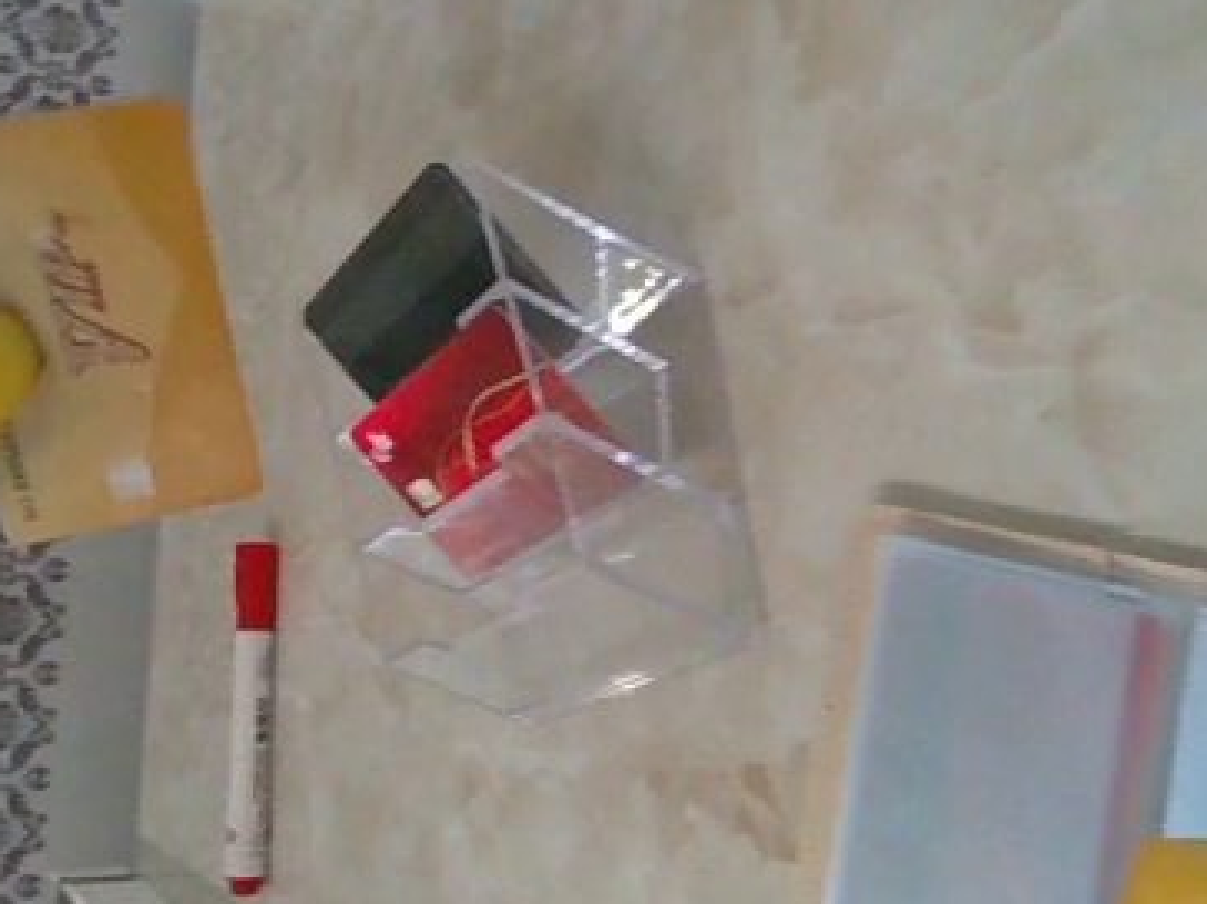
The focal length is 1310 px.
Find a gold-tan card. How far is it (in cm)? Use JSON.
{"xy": [61, 217], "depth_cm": 25.1}
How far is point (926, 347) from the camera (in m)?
0.264
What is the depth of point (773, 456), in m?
0.300
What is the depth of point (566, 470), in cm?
29.6
